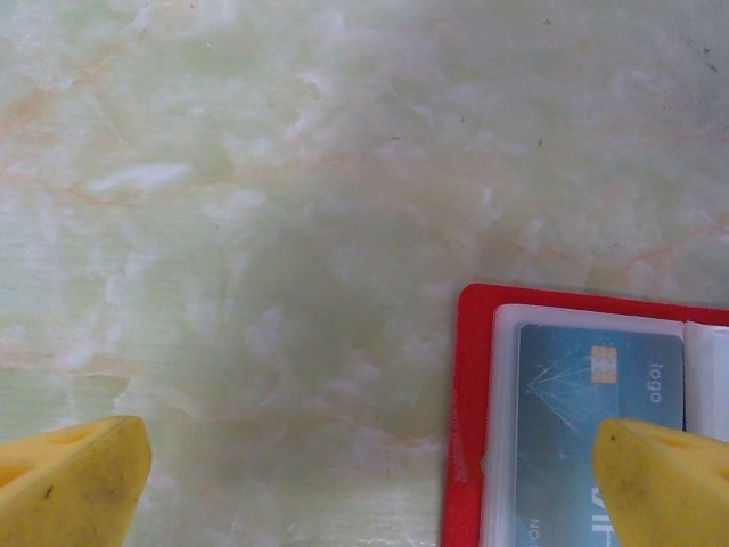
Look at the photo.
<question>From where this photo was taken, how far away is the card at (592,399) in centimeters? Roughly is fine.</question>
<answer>Looks like 13 centimetres.</answer>
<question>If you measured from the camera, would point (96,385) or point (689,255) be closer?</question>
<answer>The nearer one is point (96,385).</answer>
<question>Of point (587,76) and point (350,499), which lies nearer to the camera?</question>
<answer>That's point (350,499).</answer>
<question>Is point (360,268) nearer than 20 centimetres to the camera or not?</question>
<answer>yes</answer>
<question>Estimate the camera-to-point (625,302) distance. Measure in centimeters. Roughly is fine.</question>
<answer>15 centimetres, roughly.</answer>
